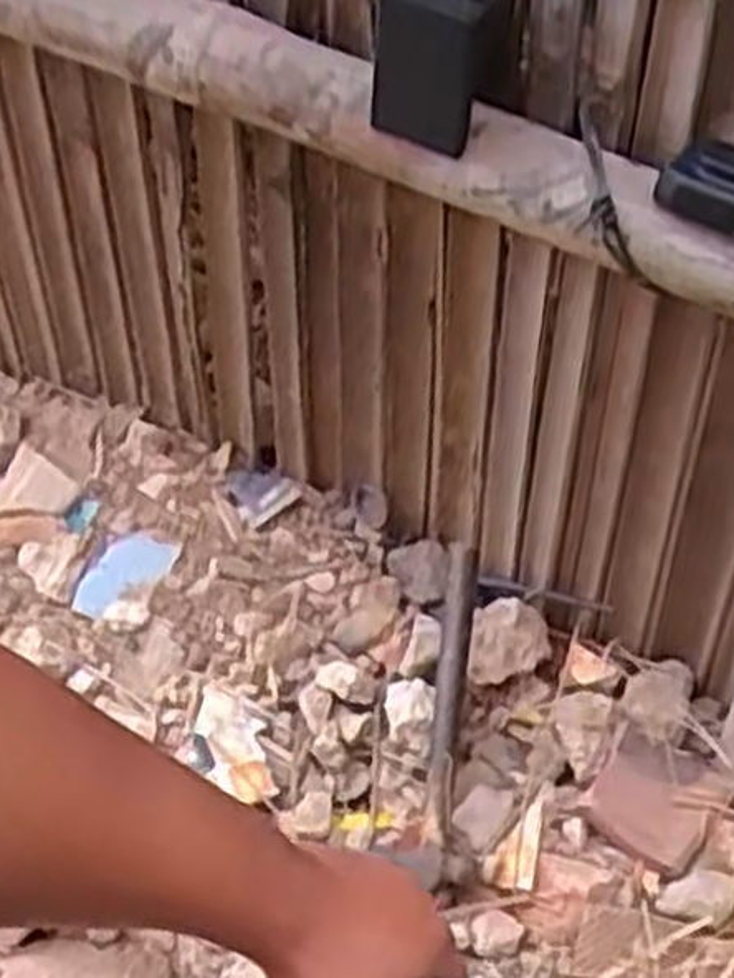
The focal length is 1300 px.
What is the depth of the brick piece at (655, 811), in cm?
88.6
